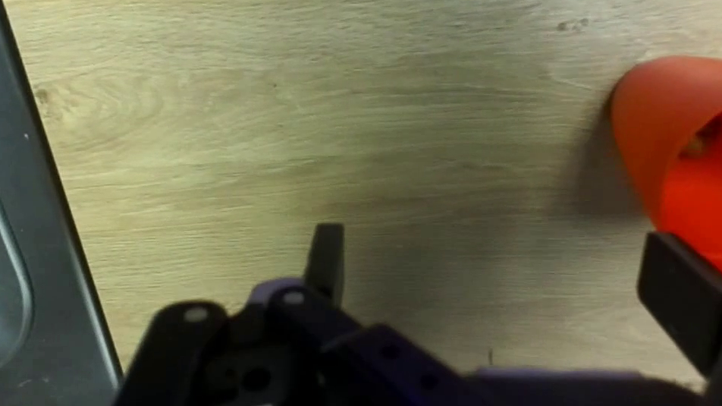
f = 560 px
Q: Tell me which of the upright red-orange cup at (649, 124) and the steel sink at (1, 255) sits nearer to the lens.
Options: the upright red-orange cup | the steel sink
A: the upright red-orange cup
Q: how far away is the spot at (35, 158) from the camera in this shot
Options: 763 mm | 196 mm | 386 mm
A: 386 mm
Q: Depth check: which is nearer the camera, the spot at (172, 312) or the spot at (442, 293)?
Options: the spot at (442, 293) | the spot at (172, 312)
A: the spot at (172, 312)
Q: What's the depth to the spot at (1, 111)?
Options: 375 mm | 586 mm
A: 375 mm
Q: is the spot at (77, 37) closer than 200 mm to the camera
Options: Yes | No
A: No
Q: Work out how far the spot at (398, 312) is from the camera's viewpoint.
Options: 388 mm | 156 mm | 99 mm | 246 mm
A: 388 mm
